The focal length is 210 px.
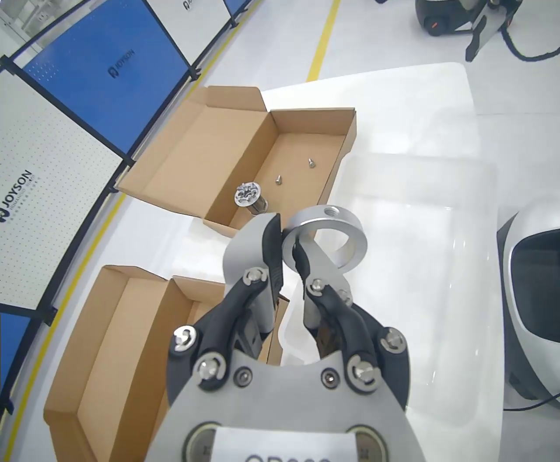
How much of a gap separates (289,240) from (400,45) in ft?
6.908

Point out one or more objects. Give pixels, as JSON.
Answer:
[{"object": "metal ring", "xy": [352, 238]}]

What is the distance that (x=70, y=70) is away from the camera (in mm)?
1416

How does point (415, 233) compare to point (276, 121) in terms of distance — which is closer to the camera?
point (415, 233)

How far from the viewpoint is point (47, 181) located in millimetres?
1378

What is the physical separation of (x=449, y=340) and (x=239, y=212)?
0.418m

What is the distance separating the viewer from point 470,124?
36.7 centimetres

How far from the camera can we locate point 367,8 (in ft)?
5.928

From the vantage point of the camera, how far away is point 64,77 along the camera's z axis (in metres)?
1.396

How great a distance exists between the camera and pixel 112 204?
5.571 feet

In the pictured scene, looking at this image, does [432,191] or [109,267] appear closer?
[432,191]

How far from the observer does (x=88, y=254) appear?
1528 mm

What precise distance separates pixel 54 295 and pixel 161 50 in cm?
242.9

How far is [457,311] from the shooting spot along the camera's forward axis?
0.885 feet

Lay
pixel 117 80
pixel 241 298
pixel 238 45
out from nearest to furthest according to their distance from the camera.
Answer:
pixel 241 298 < pixel 117 80 < pixel 238 45

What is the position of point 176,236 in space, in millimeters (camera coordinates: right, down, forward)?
(-616, 26, 1282)

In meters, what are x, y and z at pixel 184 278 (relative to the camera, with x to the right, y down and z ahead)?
(-0.162, 0.081, 0.368)

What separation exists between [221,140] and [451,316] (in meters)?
0.539
